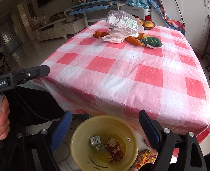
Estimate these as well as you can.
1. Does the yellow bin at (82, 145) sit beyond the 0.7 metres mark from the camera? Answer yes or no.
No
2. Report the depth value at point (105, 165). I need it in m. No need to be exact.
Approximately 0.32 metres
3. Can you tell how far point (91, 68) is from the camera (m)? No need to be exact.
Approximately 0.21 metres
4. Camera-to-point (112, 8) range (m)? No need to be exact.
Approximately 1.13 metres
